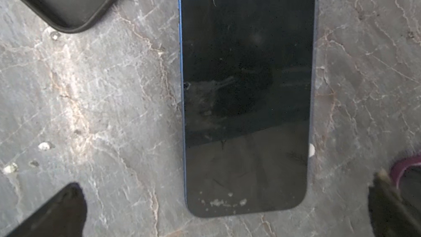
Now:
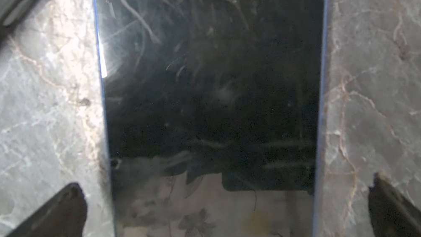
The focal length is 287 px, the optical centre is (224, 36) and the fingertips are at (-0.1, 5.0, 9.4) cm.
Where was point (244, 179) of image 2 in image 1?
[268, 94]
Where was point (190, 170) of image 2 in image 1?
[234, 89]
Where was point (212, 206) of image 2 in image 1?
[247, 114]
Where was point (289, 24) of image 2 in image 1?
out of view
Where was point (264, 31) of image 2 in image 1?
out of view
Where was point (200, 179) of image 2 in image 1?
[241, 95]
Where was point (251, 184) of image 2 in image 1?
[273, 98]
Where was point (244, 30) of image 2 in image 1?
out of view
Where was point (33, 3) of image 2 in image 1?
out of view
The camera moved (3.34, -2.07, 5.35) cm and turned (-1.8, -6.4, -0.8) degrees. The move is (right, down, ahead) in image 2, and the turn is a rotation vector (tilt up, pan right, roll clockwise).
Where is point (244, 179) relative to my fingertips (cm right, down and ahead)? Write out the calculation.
Match in image 1: (268, 94)
Lens distortion: small
Without the rotation = (268, 94) rotated by (1.8, 6.4, 0.8) degrees = (300, 87)
Parallax in y = 87 - 179 = -92 px
Pixels from centre = 87 - 36 = 51 px
Depth = (focal length * move down - pixels from centre * move ahead) / parallax = (287 * (-2.07) - 51 * 5.35) / (-92) = (-594.09 - 272.85) / (-92) = -866.94 / (-92) = 9.4 cm
Right of the camera ~ 0.6 cm
Down from the camera ~ 4.4 cm
From the fingertips = (right, down, depth) - fingertips = (0.6, 4.4, 9.4) - (-0.1, 5.0, 9.4) = (0.7, -0.6, 0.0) cm
Between the fingers? yes
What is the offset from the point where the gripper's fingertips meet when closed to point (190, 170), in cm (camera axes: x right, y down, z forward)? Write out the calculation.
Match in image 1: (234, 89)
Lens distortion: small
Without the rotation = (234, 89) rotated by (1.8, 6.4, 0.8) degrees = (266, 81)
Parallax in y = 81 - 170 = -89 px
Pixels from centre = 81 - 36 = 45 px
Depth = (focal length * move down - pixels from centre * move ahead) / parallax = (287 * (-2.07) - 45 * 5.35) / (-89) = (-594.09 - 240.75) / (-89) = -834.84 / (-89) = 9.4 cm
Right of the camera ~ -1.1 cm
Down from the camera ~ 4.1 cm
From the fingertips = (right, down, depth) - fingertips = (-1.1, 4.1, 9.4) - (-0.1, 5.0, 9.4) = (-1.0, -0.9, 0.0) cm
Between the fingers? yes
